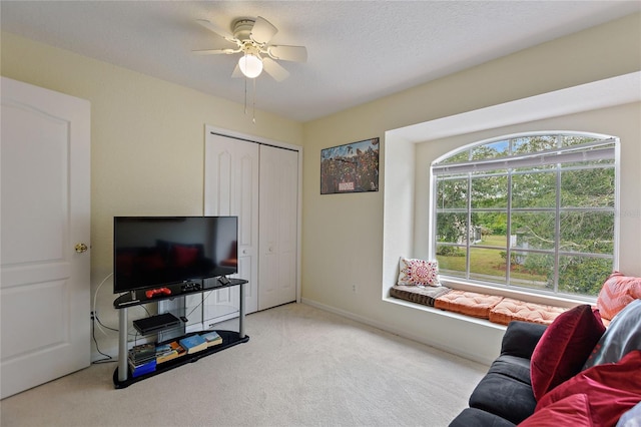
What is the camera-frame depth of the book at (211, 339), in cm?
269.9
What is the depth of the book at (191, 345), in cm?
257.7
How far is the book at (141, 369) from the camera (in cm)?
223.4
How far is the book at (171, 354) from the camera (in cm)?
244.9
